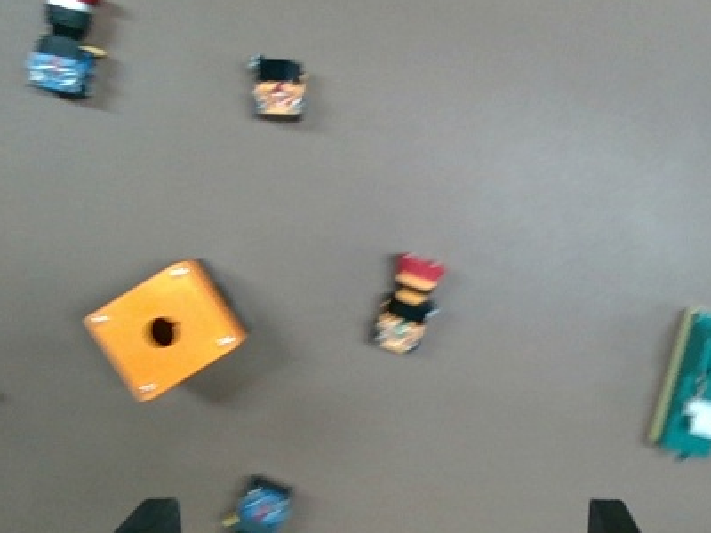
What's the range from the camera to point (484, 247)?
55.5 cm
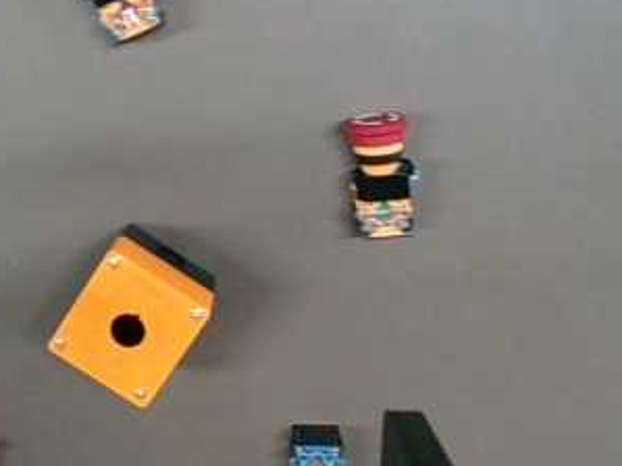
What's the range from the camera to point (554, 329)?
56.3 cm
